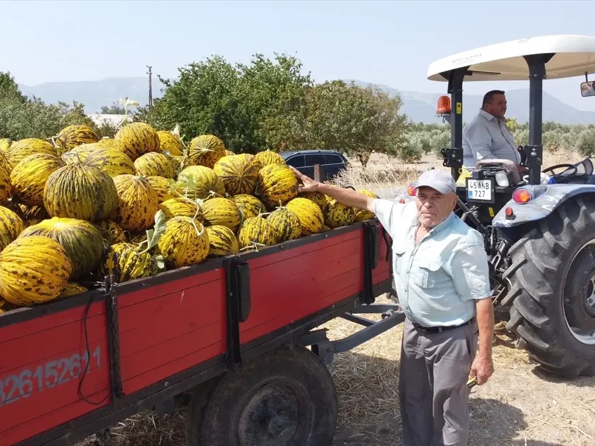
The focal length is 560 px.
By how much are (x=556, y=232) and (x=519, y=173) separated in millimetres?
1172

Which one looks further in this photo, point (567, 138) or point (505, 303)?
point (567, 138)

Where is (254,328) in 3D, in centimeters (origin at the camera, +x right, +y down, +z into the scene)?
(-23, 57, 303)

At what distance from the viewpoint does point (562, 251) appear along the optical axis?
14.7 feet

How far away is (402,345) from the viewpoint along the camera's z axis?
3.44 m

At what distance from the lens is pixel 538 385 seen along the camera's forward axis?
468 cm

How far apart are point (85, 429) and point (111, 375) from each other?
228 millimetres

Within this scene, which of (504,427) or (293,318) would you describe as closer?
(293,318)

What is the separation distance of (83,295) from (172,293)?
437 mm

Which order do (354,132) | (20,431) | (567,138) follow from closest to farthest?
(20,431) → (354,132) → (567,138)

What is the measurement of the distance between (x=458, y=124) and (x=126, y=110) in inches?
140

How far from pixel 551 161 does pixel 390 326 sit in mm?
22404

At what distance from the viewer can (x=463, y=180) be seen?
18.1ft

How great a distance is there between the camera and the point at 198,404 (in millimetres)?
3008

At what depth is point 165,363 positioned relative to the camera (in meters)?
2.62

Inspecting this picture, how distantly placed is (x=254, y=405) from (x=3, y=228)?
161cm

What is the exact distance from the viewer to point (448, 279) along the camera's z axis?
121 inches

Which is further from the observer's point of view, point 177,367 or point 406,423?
point 406,423

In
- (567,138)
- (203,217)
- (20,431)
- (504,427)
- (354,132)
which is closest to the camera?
(20,431)

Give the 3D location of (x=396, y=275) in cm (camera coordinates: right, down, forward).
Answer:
(61, 32, 338)

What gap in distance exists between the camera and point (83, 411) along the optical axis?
7.65 ft

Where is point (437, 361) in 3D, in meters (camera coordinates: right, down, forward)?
(0.80, 0.79, 3.18)

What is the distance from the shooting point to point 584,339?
189 inches
